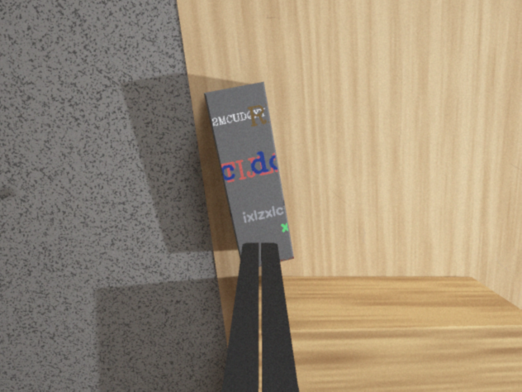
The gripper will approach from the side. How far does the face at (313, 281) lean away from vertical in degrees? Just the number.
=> 0
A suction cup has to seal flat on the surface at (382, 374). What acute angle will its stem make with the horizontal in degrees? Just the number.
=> 90
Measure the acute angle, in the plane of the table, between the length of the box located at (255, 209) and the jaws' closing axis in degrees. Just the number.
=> 80
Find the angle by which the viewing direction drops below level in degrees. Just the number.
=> 73
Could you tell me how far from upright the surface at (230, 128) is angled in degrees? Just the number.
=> 90
